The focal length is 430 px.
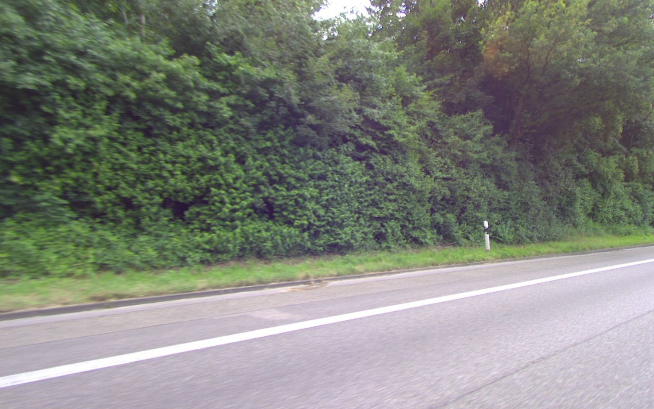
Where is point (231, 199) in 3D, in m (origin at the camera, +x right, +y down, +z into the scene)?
(-2.43, -0.11, 11.15)

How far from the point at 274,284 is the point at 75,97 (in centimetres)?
597

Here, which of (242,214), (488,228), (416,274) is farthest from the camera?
(488,228)

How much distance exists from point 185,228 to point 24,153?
361cm

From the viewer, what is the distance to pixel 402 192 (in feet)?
49.4

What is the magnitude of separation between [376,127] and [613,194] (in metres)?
22.9

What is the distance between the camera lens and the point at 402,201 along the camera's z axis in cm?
1510

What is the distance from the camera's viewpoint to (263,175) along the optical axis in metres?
11.9

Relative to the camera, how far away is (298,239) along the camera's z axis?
39.6 ft

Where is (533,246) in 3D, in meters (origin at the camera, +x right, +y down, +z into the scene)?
(8.90, 1.74, 17.87)

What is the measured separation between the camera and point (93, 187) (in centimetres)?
988

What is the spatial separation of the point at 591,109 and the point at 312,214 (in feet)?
68.1

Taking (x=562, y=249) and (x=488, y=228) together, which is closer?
(x=488, y=228)

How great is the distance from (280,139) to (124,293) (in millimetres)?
6253

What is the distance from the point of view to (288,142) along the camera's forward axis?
12557mm

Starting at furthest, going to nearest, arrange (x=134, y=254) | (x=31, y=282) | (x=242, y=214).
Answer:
(x=242, y=214) → (x=134, y=254) → (x=31, y=282)

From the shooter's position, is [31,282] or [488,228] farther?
[488,228]

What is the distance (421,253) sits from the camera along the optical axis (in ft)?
45.5

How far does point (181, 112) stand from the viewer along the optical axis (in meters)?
11.0

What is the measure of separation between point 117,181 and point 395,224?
8682 mm

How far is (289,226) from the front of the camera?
1336cm

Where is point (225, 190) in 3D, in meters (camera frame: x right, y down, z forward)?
(-2.59, -0.35, 11.22)

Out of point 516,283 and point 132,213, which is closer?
point 516,283
